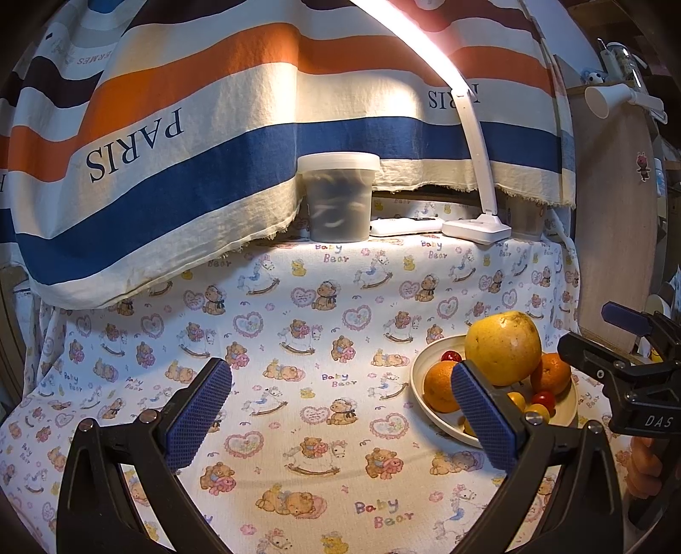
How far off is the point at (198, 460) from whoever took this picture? about 158 mm
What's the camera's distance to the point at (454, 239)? about 337 mm
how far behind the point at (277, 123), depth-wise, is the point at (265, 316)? about 69 mm
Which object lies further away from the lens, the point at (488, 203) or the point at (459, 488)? the point at (488, 203)
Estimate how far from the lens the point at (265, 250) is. about 279 mm
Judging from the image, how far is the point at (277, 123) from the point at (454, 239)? about 270 mm
